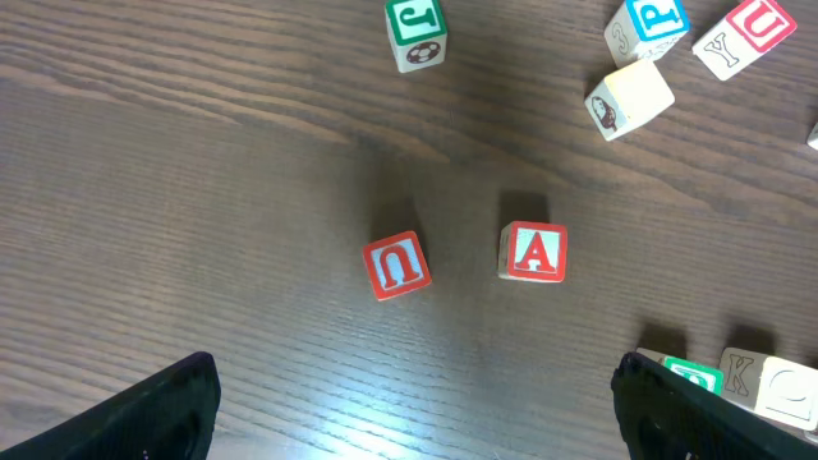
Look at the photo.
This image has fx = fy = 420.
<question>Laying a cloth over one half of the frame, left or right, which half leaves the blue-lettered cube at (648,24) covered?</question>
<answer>Right.</answer>
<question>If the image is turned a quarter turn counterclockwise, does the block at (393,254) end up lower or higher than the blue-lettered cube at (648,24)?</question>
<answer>Lower.</answer>
